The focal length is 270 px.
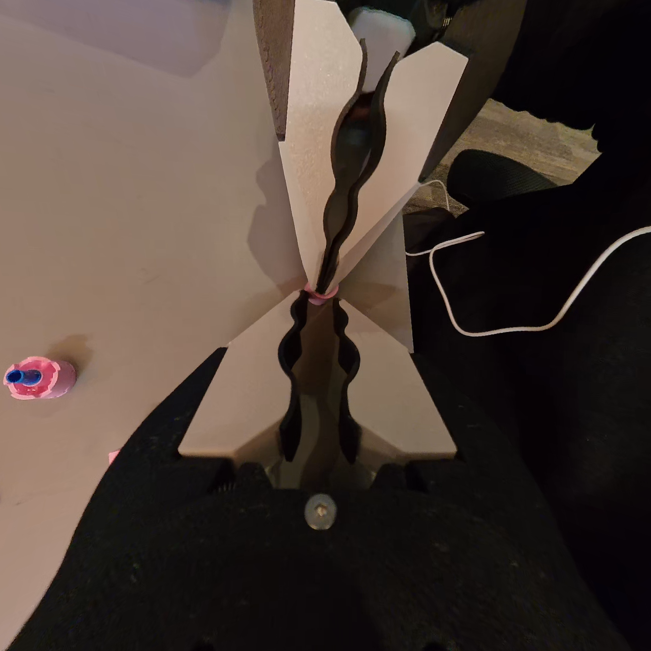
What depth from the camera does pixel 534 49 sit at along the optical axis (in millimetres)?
179

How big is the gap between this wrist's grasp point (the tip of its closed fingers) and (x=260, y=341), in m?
0.06

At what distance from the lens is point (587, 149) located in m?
1.56

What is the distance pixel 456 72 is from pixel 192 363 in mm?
158

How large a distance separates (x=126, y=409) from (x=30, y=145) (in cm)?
13.5

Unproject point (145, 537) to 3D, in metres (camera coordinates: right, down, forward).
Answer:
(-0.031, 0.036, 0.047)

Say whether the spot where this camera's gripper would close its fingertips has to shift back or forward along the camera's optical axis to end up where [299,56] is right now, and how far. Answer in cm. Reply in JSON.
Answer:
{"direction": "back", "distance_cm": 5.9}

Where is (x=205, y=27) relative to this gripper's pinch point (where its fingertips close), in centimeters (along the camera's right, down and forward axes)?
(-7.8, -17.8, 2.4)

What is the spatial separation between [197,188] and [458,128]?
130 millimetres

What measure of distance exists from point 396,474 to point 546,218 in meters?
0.21

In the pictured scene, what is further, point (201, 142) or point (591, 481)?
point (201, 142)

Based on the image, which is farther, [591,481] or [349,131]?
[349,131]

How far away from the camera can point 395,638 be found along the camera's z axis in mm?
37

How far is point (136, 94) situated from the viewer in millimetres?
153

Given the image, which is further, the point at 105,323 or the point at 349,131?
the point at 349,131

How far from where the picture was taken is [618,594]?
0.10 m

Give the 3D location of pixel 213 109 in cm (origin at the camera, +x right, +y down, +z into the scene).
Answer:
(-6.8, -13.1, 16.5)

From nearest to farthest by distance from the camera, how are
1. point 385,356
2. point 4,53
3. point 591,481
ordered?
point 385,356
point 591,481
point 4,53

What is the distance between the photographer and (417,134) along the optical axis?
104mm

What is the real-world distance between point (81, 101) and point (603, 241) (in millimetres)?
276

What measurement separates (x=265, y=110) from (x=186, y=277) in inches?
4.89

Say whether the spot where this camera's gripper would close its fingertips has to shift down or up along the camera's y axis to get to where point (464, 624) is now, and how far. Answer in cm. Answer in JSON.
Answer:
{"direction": "down", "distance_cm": 5.6}

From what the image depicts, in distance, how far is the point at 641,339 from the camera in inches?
4.39

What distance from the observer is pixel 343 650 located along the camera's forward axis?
36 mm

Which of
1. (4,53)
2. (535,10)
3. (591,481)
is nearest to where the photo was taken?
(591,481)

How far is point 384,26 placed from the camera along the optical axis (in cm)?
10.5

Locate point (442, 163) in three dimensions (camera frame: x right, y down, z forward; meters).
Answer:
(0.530, -0.731, 1.237)
